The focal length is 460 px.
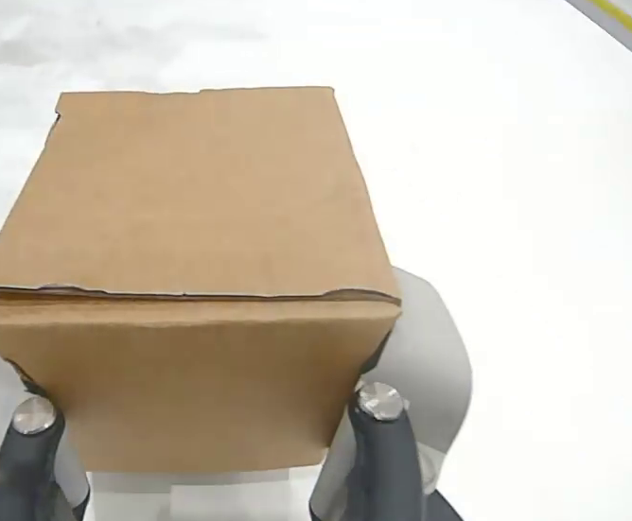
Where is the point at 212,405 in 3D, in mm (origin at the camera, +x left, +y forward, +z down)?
(23, 97, 33)

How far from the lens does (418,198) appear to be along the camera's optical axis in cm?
26.4

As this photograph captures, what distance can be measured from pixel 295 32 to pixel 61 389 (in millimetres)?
346

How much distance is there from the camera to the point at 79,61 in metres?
0.303

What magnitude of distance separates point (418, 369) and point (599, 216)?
235 mm

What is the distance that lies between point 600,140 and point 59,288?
34.1 centimetres

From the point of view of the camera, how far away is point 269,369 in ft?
0.299

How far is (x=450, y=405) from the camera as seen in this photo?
0.085 metres

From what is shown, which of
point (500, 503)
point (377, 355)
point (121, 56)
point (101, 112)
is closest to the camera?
point (377, 355)

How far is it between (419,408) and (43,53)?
354 mm

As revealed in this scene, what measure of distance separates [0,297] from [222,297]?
0.041 m

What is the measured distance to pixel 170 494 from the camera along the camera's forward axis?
5.83 inches

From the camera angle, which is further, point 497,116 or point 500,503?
point 497,116

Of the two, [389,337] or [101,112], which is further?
[101,112]

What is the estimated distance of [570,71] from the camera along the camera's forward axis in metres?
0.378

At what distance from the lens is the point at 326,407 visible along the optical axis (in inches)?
4.12

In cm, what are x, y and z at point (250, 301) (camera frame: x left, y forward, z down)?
(1.2, 8.2, 0.8)

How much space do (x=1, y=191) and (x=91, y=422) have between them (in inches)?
7.30

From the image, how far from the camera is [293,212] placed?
0.098 metres

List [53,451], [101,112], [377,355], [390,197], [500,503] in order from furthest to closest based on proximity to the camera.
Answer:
1. [390,197]
2. [500,503]
3. [101,112]
4. [377,355]
5. [53,451]

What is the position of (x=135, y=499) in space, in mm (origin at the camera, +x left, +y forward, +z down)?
(60, 145, 82)

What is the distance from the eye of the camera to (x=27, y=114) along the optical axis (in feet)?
0.856

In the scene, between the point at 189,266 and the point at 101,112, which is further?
the point at 101,112
